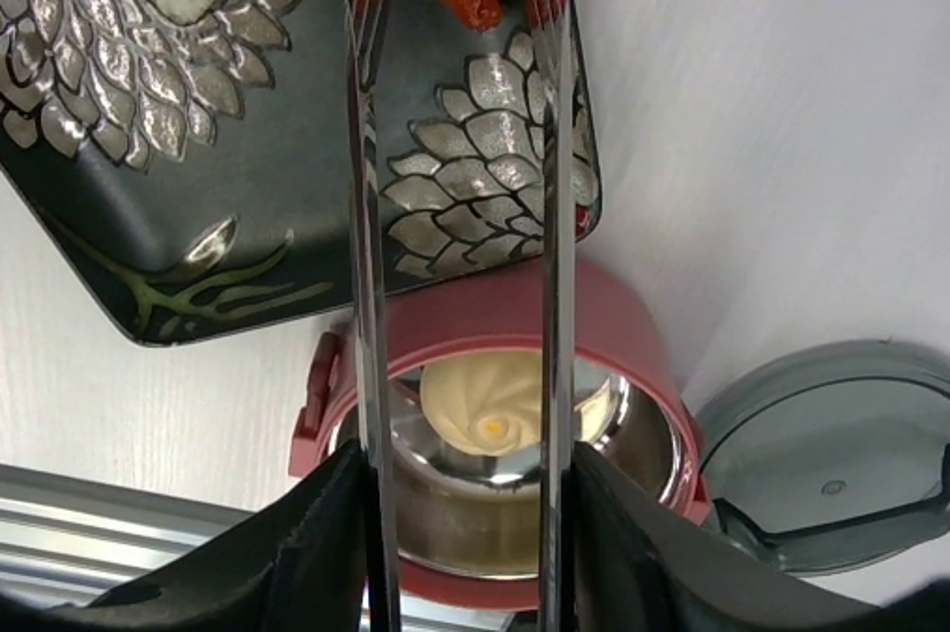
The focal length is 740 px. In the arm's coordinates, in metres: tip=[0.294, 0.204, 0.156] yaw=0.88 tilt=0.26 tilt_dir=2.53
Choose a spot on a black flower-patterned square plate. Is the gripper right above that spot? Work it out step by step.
Black flower-patterned square plate: pixel (174, 154)
Going straight down, the gripper lands at: (477, 199)
Offset right in the image ≈ -0.105 m
Offset up in the image ≈ 0.016 m
Image right, in the arm's axes = (cos(yaw), sin(yaw)) = (cos(0.88), sin(0.88)) = (0.637, 0.771)
Image up, in the arm's axes = (-sin(yaw), cos(yaw)) = (-0.771, 0.637)
Move = offset right × image right + offset up × image up = -0.105 × (0.637, 0.771) + 0.016 × (-0.771, 0.637) = (-0.079, -0.071) m
Goal = tip + move = (0.294, 0.204) + (-0.079, -0.071) = (0.215, 0.133) m
Distance to move = √((-0.079)² + (-0.071)²) = 0.106 m
Lined up (within 0.02 m)? 0.106 ≥ 0.02, so no
